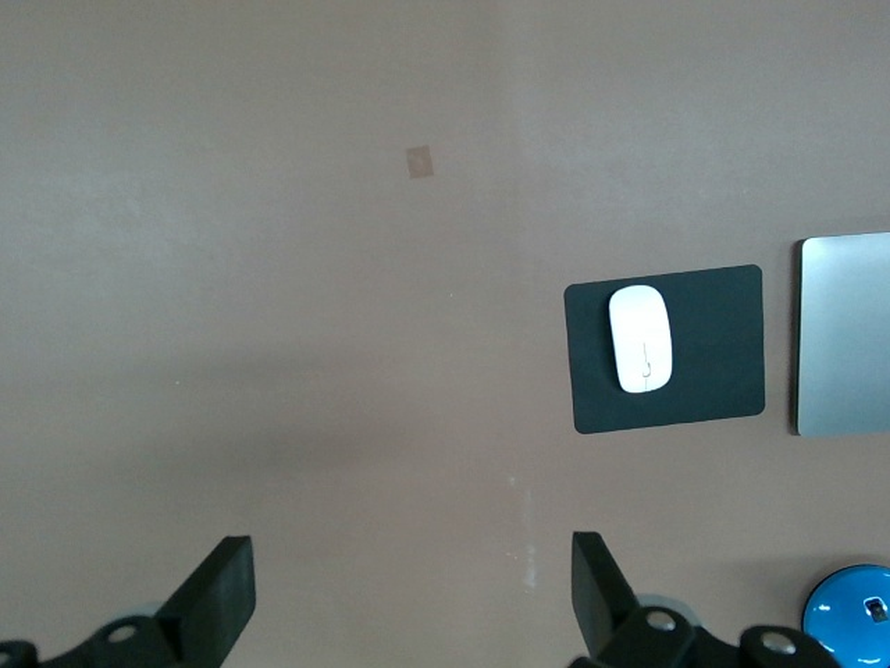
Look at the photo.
The sideways correction needed to align the end effector with the mouse is 20.5 cm to the right.
Along the gripper's pointing direction, the mouse lies ahead of the fingertips by 39.0 cm.
To bring the jaws onto the mouse vertically in the wrist view, the gripper should travel 2.9 cm up.
